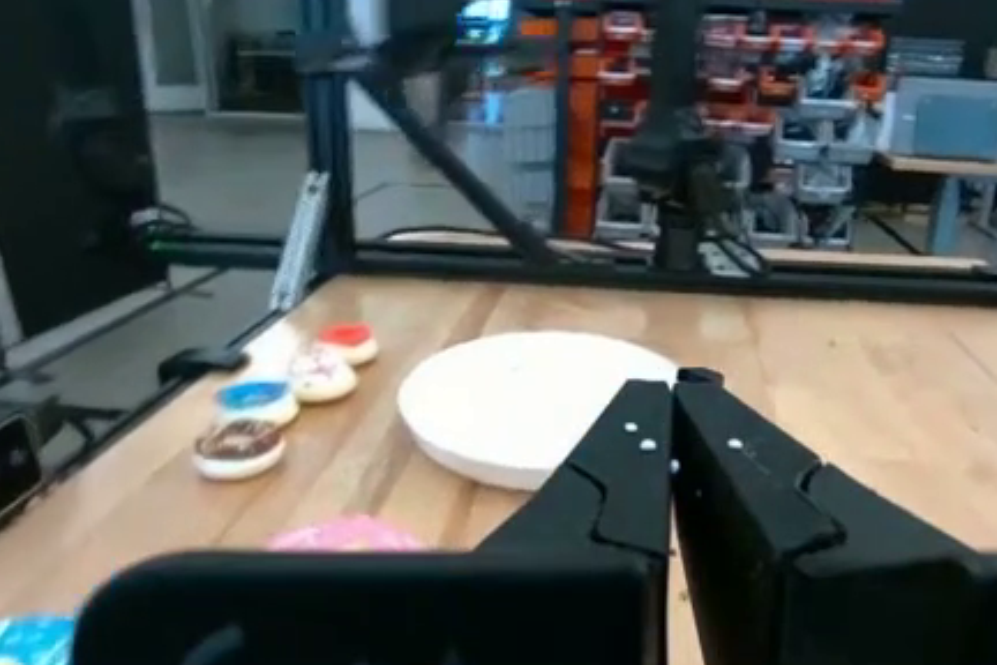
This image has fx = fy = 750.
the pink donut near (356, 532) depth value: 34.1 cm
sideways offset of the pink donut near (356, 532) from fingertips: left 12.1 cm
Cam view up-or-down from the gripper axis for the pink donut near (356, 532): down
